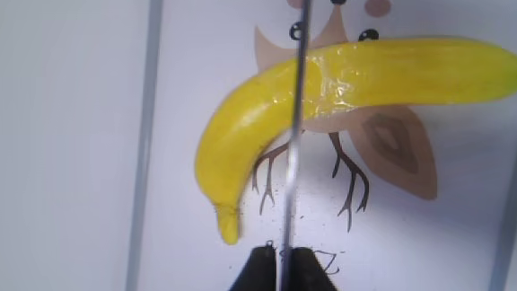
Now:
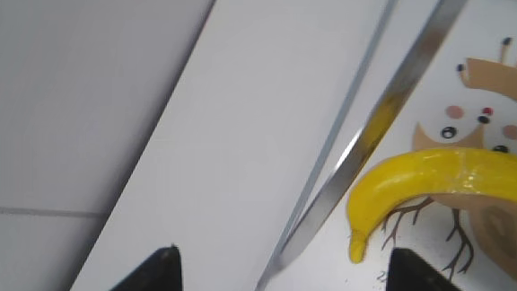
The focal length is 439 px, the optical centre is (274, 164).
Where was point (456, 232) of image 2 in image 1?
[341, 162]
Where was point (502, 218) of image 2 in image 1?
[391, 128]
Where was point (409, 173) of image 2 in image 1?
[260, 106]
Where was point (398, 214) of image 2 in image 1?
[267, 161]
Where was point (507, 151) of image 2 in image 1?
[377, 36]
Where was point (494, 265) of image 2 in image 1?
[395, 189]
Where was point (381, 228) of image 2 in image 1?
[251, 187]
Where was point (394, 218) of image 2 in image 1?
[264, 169]
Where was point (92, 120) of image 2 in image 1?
out of view
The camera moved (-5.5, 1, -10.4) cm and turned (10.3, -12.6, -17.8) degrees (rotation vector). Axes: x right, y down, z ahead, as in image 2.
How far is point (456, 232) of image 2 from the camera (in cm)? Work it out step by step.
In image 1: (341, 162)
Lens distortion: small
Without the rotation = (341, 162) rotated by (-10.3, 12.6, 17.8) degrees = (430, 281)
Shift in y = 281 - 232 = 49 px
Pixels from centre = 281 - 164 = 117 px
Depth = (focal length * move down - pixels from centre * move ahead) / shift = (439 * 1 - 117 * (-10.4)) / 49 = (439 - (-1216.8)) / 49 = 1655.8 / 49 = 33.8 cm
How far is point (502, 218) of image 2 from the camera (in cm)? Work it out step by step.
In image 1: (391, 128)
Lens distortion: small
Without the rotation = (391, 128) rotated by (-10.3, 12.6, 17.8) degrees = (496, 264)
Shift in y = 264 - 218 = 46 px
Pixels from centre = 264 - 164 = 100 px
Depth = (focal length * move down - pixels from centre * move ahead) / shift = (439 * 1 - 100 * (-10.4)) / 46 = (439 - (-1040)) / 46 = 1479 / 46 = 32.2 cm
